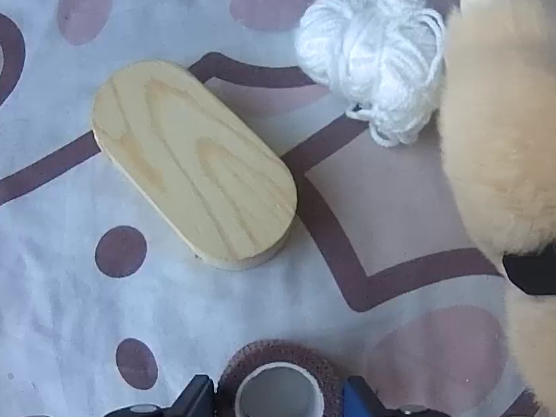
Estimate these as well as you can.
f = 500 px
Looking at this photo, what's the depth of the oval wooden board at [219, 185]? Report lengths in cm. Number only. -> 17
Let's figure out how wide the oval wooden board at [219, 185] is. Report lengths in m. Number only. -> 0.04
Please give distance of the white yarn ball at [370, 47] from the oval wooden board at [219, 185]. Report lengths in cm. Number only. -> 8
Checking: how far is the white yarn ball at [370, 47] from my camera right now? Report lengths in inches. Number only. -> 7
